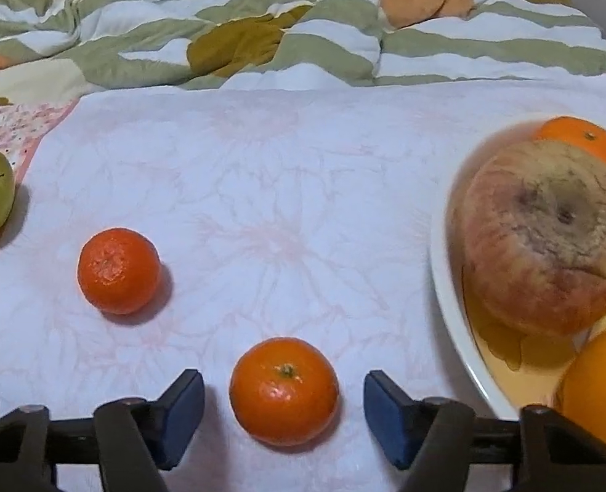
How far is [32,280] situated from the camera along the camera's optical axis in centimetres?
20.2

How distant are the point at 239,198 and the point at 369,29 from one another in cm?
53.3

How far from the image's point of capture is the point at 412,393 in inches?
6.64

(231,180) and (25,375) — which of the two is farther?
(231,180)

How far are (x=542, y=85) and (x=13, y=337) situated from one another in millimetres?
379

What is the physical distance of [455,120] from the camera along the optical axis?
263 millimetres

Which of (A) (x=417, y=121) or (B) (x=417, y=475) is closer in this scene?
(B) (x=417, y=475)

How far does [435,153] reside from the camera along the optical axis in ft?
0.80

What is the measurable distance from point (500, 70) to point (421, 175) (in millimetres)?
515

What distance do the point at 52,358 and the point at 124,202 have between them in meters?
0.09

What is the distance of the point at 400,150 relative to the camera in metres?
0.25

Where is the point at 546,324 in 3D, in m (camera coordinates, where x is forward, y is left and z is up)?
(0.138, -0.082, -0.025)

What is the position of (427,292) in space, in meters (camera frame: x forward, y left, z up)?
(0.195, -0.054, -0.020)

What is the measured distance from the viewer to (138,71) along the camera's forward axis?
1.996 feet

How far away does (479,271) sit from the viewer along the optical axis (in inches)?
5.86

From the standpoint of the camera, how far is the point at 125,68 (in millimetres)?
610

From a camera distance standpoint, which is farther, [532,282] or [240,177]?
[240,177]
